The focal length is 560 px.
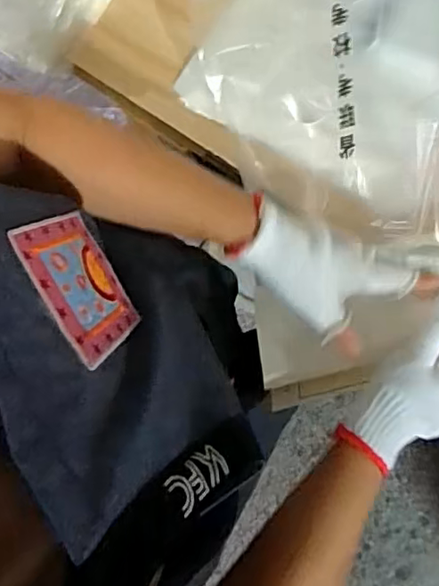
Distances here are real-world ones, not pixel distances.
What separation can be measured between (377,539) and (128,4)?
120.7cm

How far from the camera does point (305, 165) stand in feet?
1.804

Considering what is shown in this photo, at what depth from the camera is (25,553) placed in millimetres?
241

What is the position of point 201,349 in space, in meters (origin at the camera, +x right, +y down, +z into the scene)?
(-0.010, 0.032, 0.396)

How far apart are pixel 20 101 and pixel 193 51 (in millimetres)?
260

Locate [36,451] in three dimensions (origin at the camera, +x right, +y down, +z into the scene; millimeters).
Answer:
(-74, 61, 262)

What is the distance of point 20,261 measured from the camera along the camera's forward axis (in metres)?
0.294

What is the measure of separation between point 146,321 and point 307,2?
342 mm

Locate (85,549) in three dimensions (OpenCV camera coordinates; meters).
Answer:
(-0.052, 0.097, 0.261)

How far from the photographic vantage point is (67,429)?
0.279m

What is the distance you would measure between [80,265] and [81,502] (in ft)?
0.410

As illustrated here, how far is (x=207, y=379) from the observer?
1.245ft

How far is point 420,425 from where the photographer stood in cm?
44.9

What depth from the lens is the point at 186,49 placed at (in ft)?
1.900

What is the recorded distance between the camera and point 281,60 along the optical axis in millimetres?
528

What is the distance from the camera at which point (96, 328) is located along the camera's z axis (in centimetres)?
32.2
